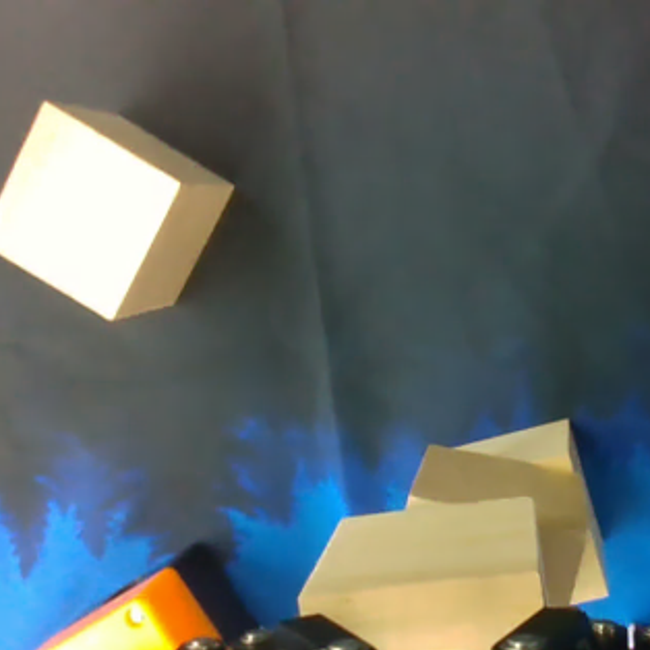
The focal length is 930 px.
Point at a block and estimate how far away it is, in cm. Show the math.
Location: (110, 205)
Endpoints: (14, 165), (195, 261)
Apparent size = sqrt((195 - 14)**2 + (261 - 165)**2) = 205 px
Real size ~ 7.8 cm
Distance from the camera = focal length * real size / apparent size = 930 * 7.8 / 205 = 35.4 cm
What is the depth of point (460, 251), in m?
0.40
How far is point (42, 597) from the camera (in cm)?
45.2
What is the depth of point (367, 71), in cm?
39.0
